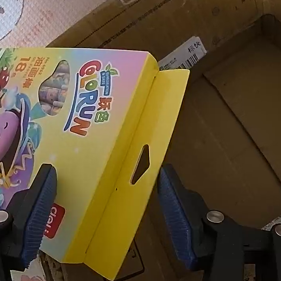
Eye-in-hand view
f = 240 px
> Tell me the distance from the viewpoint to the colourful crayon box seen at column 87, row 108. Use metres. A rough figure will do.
Somewhere near 0.12 metres.
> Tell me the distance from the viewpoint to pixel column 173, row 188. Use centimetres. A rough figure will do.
Roughly 10 centimetres.
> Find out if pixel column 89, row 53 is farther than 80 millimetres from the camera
yes
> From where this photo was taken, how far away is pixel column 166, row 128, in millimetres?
That's 118 millimetres.
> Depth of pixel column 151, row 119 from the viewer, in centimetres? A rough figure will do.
About 12 centimetres.
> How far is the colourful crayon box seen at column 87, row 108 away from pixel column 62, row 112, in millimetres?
About 16 millimetres apart.
